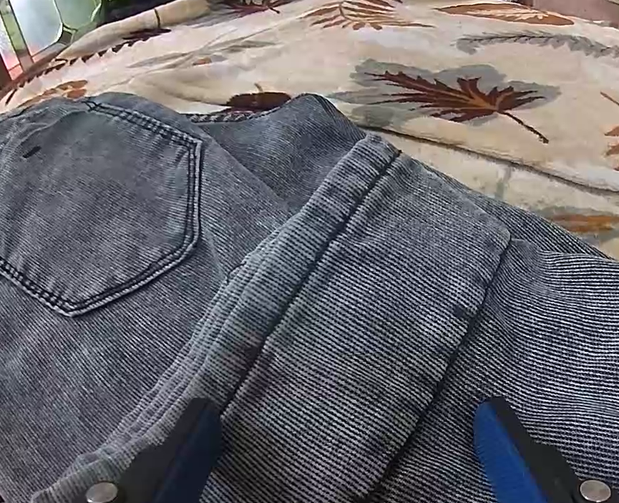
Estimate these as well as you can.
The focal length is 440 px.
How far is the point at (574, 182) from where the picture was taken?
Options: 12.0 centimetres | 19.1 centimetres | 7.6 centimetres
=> 19.1 centimetres
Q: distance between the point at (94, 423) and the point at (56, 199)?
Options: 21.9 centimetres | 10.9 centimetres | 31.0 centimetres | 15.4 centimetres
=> 10.9 centimetres
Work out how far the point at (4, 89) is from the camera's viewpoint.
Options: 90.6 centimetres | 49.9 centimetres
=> 49.9 centimetres
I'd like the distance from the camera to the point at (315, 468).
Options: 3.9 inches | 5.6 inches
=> 3.9 inches
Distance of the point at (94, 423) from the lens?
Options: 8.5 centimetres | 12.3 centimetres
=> 12.3 centimetres
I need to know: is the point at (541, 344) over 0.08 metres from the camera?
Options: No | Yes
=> Yes
